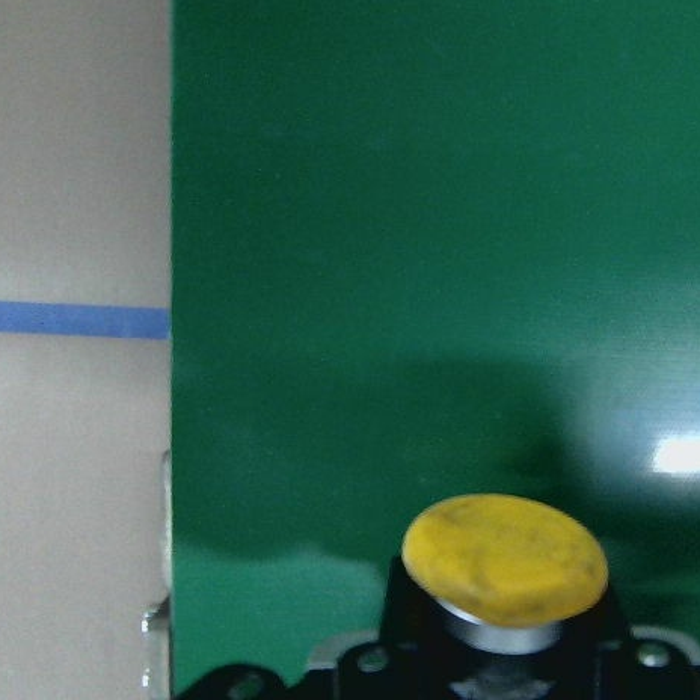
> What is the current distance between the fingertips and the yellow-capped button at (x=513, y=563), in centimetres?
3.1 centimetres
